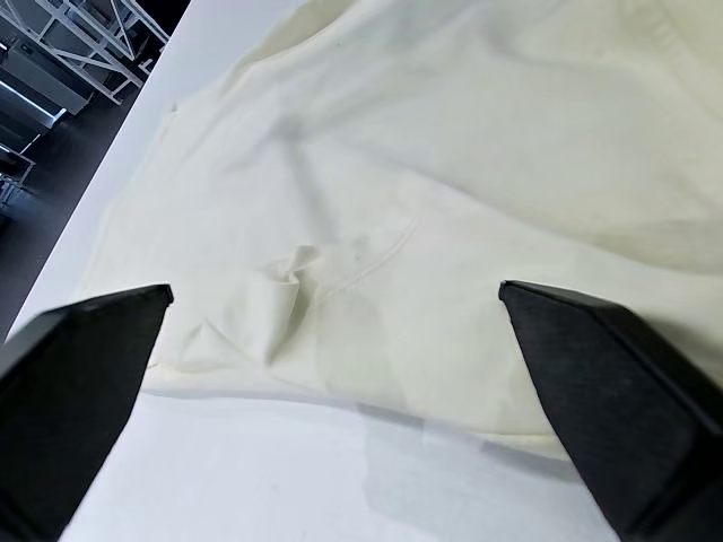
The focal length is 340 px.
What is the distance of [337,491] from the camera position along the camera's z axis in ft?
0.438

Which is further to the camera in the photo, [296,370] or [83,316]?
[296,370]

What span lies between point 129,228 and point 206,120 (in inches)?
5.35

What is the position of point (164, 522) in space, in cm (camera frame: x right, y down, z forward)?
(-9.7, 11.9, 17.0)

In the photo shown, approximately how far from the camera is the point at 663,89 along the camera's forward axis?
0.417 ft

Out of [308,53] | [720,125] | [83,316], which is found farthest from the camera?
[308,53]

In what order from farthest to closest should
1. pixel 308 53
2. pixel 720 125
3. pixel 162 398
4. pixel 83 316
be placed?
pixel 308 53
pixel 162 398
pixel 720 125
pixel 83 316

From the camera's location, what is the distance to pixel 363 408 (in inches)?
5.40

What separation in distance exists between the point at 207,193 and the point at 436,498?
279 millimetres

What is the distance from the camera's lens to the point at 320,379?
15.1 cm

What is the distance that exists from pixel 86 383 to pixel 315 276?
11.4 centimetres

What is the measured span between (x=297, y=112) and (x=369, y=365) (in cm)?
21.3

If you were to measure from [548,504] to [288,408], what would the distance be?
0.105m

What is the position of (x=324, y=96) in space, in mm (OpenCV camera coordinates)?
(-25, -138, 252)

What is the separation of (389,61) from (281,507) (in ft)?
0.845

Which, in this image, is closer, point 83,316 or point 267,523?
point 83,316

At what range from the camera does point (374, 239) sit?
16.6cm

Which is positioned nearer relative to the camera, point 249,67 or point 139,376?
point 139,376

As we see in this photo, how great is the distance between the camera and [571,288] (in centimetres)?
10.5

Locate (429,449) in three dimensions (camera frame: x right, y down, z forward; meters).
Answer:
(0.025, 0.058, 0.119)

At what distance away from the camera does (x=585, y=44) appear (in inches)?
5.96

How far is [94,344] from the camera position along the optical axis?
69mm

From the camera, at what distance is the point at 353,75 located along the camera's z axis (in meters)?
0.241
